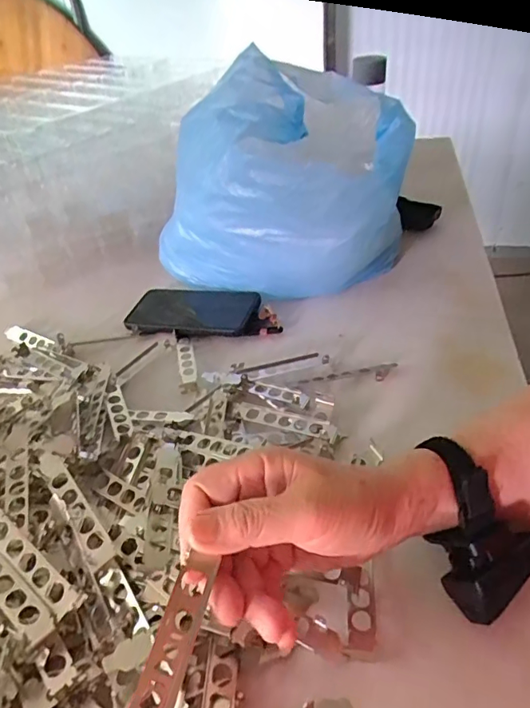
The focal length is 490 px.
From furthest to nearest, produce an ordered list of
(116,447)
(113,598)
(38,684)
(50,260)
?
(50,260), (116,447), (113,598), (38,684)

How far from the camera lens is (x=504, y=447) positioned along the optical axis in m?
0.332

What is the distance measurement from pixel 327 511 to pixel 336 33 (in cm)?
180.9

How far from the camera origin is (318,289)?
584mm

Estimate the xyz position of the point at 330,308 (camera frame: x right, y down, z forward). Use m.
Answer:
(0.077, -0.053, 0.576)

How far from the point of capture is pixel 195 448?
43.9 cm

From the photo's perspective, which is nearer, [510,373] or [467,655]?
[467,655]

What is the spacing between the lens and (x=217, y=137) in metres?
0.520

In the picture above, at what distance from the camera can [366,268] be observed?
595 mm

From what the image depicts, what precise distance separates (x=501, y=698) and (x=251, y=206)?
0.428 m

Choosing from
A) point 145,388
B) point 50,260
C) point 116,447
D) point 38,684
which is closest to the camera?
point 38,684

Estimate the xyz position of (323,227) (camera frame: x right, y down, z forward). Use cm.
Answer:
(5.8, -12.5, 48.4)

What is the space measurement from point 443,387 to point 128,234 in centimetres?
49.6

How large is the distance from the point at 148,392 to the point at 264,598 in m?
0.298

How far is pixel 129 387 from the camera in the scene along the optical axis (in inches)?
20.28

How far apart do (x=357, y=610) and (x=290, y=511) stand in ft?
0.404

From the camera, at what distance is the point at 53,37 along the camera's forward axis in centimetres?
158.0

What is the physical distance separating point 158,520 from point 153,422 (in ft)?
0.415

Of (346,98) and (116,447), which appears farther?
(346,98)

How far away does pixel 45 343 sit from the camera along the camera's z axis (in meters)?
0.588

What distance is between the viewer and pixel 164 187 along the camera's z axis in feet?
2.372

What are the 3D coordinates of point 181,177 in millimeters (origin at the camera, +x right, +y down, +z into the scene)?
(-98, -208, 576)

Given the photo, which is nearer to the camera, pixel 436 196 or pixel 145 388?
pixel 145 388
